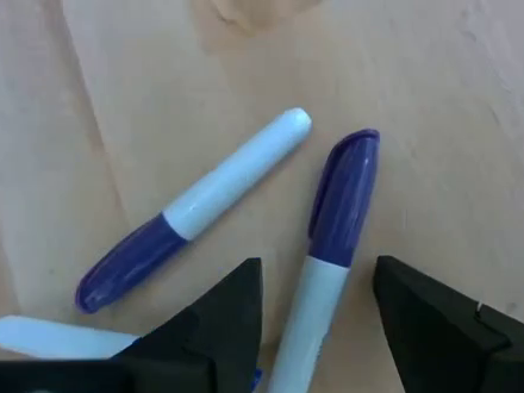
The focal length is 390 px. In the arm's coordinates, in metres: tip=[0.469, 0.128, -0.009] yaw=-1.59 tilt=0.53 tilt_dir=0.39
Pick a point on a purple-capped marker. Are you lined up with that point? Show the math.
Purple-capped marker: pixel (332, 214)
Spot straight below the gripper: (329, 278)
Gap right in the picture ≈ 0.003 m
Gap up in the picture ≈ 0.017 m
Picture right, in the arm's axes = (cos(yaw), sin(yaw)) = (cos(-1.59), sin(-1.59)) = (-0.019, -1.000)
Picture up, in the arm's axes = (-sin(yaw), cos(yaw)) = (1.000, -0.019)
Move = gap right × picture right + gap up × picture up = 0.003 × (-0.019, -1.000) + 0.017 × (1.000, -0.019) = (0.017, -0.003) m
Target = tip + move = (0.469, 0.128) + (0.017, -0.003) = (0.486, 0.125) m
Distance to move = √(0.017² + (-0.003)²) = 0.017 m
Lined up (within 0.02 m)? 0.017 < 0.02, so yes
